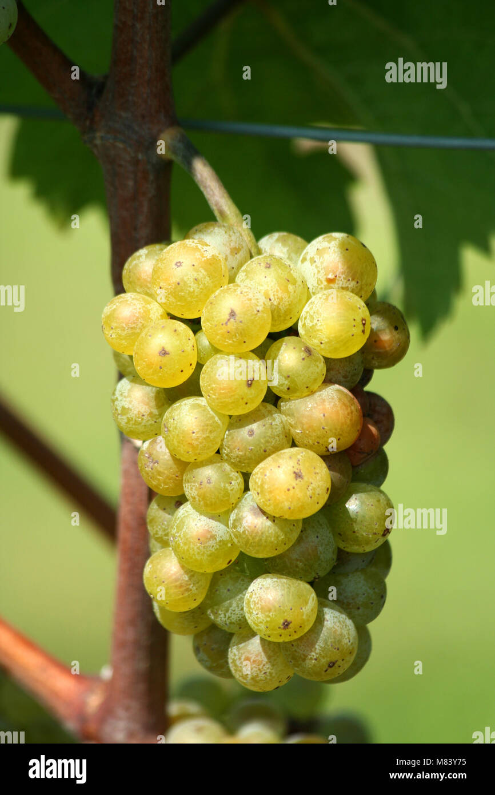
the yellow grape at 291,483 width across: 17 mm
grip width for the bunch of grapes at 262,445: 54 mm
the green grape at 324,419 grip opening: 17 mm
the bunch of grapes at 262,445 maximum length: 98 mm
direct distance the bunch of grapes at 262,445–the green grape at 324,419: 15 mm
